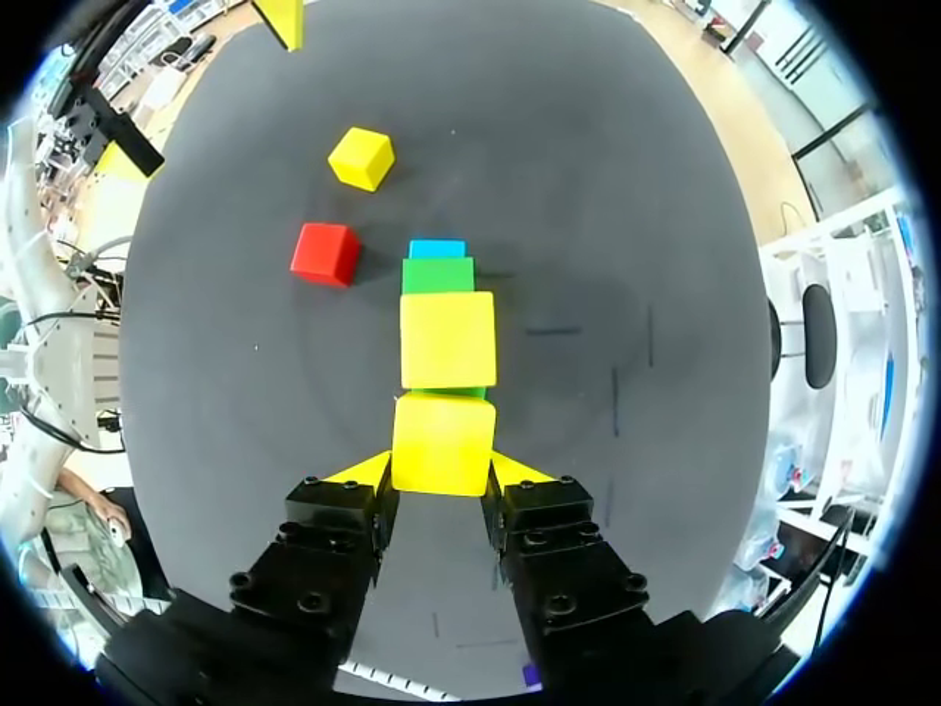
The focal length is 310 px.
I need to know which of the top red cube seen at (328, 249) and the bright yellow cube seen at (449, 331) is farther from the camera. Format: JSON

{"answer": "top red cube"}

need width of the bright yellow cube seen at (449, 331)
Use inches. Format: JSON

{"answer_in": 1.1}

